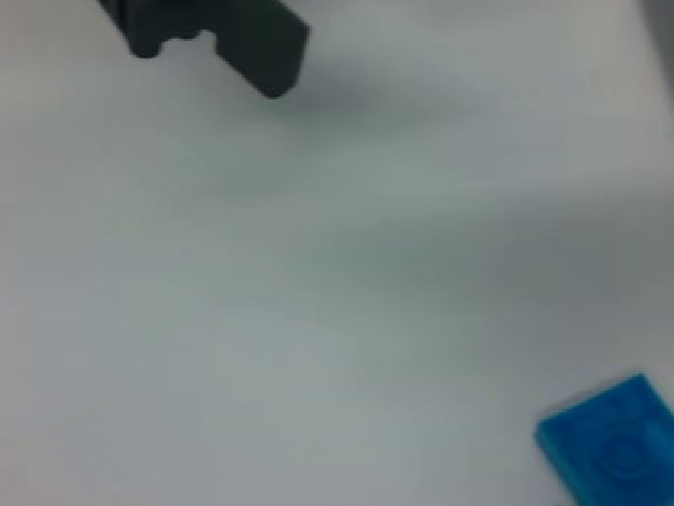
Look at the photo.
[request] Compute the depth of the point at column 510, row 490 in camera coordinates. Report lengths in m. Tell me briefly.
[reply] The depth is 0.228 meters.
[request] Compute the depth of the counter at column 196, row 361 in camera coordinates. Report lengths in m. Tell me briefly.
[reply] The depth is 0.251 meters.
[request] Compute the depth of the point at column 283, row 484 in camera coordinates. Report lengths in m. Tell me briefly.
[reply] The depth is 0.230 meters.
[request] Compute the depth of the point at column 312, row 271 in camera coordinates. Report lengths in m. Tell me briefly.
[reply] The depth is 0.267 meters.
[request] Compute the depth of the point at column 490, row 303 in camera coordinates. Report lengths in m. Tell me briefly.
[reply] The depth is 0.259 meters.
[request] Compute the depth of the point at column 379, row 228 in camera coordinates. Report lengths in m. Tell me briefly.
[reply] The depth is 0.275 meters.
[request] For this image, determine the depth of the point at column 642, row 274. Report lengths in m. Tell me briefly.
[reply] 0.262 meters from the camera.
